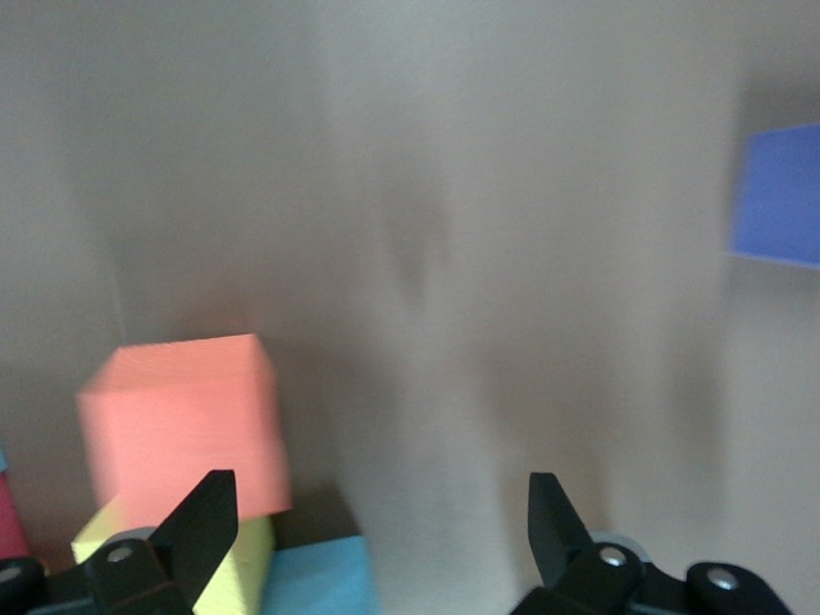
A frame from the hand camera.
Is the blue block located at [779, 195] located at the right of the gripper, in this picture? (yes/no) yes
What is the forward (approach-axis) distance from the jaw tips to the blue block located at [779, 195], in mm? 76
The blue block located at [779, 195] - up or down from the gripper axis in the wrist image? up
